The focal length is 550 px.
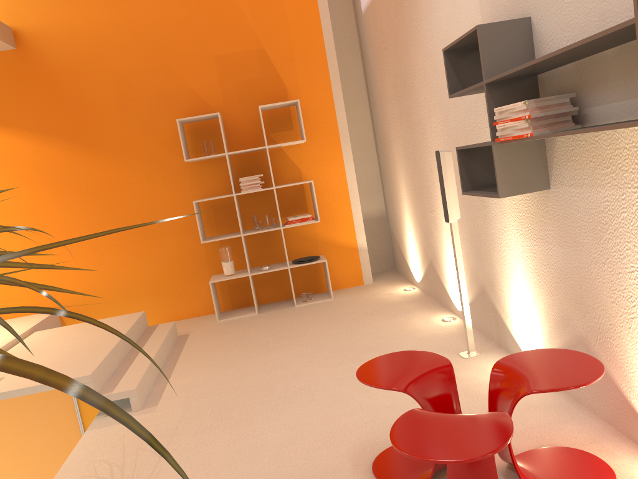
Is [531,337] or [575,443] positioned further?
[531,337]

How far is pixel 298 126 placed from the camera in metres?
5.73

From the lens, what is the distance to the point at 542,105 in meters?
2.19

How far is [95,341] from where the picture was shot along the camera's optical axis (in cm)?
433

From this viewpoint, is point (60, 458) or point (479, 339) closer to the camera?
point (479, 339)

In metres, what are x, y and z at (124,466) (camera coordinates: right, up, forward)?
(-1.01, -1.17, 2.86)

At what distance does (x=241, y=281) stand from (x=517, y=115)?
13.3 ft

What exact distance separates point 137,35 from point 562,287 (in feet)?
15.3

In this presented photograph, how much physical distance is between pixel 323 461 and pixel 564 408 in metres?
1.20

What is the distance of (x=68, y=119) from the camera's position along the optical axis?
18.0ft

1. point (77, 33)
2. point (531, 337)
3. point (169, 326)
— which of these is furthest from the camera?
point (77, 33)

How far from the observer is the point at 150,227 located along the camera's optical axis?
5.69 m

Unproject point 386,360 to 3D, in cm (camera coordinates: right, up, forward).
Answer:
(30, -54, 247)

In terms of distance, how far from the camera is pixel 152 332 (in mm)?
4901

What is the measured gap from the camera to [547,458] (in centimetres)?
228

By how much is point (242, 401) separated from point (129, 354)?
1363 mm

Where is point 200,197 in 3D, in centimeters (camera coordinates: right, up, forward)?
(-122, 43, 571)

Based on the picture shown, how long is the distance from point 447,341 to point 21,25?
194 inches

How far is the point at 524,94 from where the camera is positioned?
8.32 ft

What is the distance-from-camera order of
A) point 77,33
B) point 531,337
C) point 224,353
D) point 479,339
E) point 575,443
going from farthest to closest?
1. point 77,33
2. point 224,353
3. point 479,339
4. point 531,337
5. point 575,443

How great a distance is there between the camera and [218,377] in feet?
12.9

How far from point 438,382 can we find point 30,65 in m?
5.10

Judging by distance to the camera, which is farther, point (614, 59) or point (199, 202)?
point (199, 202)
